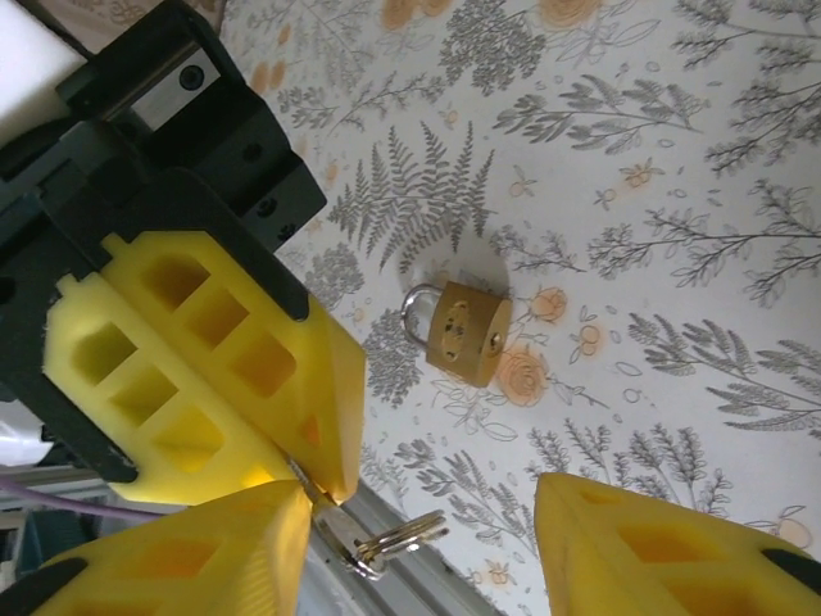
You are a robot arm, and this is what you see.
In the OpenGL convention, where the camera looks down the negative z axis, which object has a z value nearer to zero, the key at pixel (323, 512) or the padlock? the key
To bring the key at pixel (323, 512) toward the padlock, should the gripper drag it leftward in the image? no
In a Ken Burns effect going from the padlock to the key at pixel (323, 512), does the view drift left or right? left
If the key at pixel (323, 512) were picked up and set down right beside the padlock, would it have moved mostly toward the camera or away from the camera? away from the camera
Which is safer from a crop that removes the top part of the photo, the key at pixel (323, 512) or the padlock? the key
